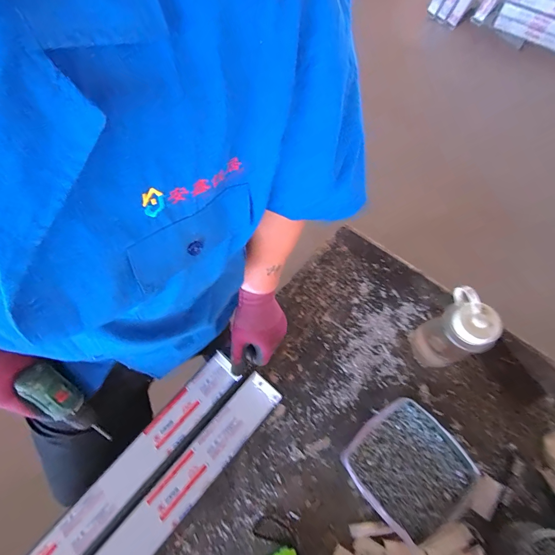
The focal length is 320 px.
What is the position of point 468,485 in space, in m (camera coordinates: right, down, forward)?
(0.351, 0.383, 0.583)

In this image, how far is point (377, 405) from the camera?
0.66 metres

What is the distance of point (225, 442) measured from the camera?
598mm

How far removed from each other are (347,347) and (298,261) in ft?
0.78

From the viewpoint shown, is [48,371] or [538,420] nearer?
[48,371]

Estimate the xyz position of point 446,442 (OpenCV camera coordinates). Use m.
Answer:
(0.325, 0.318, 0.608)

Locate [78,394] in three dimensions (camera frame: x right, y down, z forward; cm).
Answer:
(-32.3, 19.1, 51.4)

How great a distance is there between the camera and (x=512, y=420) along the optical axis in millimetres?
649

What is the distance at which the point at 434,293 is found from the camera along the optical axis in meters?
0.75

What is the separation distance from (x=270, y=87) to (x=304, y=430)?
60.6 centimetres

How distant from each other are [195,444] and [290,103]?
0.59 meters

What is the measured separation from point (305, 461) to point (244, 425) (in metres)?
0.14

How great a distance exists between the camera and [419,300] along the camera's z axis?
2.465 ft

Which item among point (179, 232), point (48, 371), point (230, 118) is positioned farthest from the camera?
point (48, 371)

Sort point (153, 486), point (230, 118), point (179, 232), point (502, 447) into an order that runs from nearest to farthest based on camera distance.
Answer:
point (230, 118) → point (179, 232) → point (153, 486) → point (502, 447)

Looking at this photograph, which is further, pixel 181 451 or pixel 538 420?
pixel 538 420

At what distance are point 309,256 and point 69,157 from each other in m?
0.66

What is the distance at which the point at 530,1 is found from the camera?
6.223 ft

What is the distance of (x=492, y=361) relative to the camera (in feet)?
2.26

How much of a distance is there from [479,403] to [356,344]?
0.897ft

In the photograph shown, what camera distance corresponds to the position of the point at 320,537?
0.56m

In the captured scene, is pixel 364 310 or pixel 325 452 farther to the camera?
pixel 364 310

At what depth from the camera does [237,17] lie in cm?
18.2
